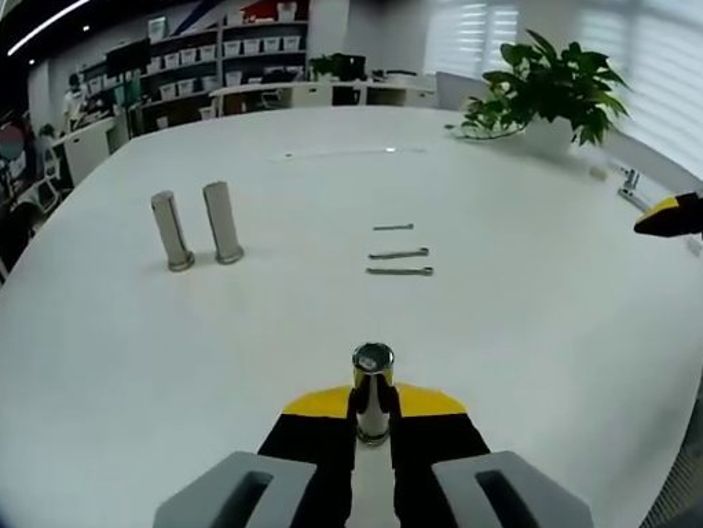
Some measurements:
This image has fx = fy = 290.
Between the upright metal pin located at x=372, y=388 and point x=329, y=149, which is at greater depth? Point x=329, y=149 is further.
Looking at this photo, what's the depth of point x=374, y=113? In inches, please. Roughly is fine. The depth is 33in.
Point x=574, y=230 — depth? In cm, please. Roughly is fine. It's 30cm away.
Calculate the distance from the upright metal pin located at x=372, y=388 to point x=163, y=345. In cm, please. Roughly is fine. ~15cm
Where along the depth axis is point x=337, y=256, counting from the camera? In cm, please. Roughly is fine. Point x=337, y=256 sits about 24cm away.
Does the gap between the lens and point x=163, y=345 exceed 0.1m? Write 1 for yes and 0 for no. 1
